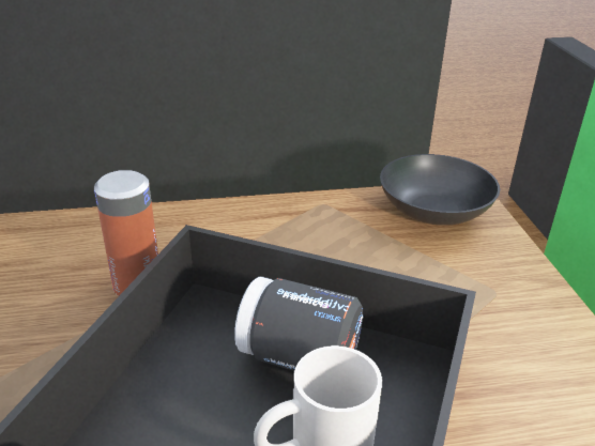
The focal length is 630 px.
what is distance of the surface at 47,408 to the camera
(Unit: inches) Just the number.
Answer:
19.1
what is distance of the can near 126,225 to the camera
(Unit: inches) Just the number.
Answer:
24.3
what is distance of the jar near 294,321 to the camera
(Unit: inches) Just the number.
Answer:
21.5
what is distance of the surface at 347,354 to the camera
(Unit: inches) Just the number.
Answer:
19.8
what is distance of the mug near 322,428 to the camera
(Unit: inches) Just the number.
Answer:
18.2
